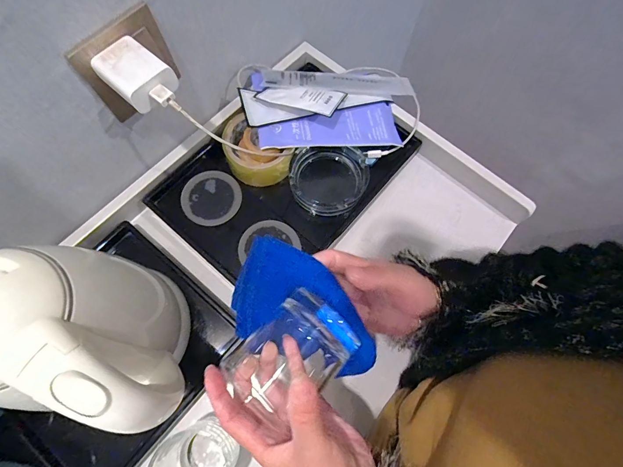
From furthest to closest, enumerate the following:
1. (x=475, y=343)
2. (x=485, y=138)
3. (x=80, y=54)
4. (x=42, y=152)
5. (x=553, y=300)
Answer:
1. (x=485, y=138)
2. (x=42, y=152)
3. (x=80, y=54)
4. (x=475, y=343)
5. (x=553, y=300)

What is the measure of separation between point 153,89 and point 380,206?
0.308m

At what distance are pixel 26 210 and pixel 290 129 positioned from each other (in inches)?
11.80

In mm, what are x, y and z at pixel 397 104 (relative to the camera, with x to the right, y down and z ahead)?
(124, -185, 486)

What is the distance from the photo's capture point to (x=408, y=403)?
0.994ft

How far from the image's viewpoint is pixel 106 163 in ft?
1.267

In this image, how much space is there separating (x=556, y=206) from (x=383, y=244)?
0.796 m

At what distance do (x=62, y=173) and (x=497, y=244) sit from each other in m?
0.534

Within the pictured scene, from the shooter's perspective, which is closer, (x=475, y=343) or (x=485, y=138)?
(x=475, y=343)

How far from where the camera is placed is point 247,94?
43.6 centimetres

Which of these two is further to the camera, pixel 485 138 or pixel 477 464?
pixel 485 138

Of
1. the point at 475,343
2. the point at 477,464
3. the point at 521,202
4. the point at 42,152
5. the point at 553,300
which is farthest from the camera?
the point at 521,202

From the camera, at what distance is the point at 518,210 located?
18.20 inches

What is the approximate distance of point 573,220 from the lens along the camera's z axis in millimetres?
976

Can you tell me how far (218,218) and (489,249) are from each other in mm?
370

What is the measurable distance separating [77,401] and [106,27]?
0.964 ft

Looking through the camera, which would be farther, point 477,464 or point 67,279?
point 67,279

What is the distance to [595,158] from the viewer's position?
81.7 centimetres

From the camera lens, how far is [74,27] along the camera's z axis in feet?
0.896

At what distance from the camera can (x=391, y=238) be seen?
462 millimetres

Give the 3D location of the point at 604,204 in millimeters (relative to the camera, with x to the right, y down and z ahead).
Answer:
(776, -77, 894)

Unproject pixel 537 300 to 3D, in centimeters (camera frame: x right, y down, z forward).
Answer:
(15.7, 4.6, 23.5)

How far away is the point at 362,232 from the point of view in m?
0.459
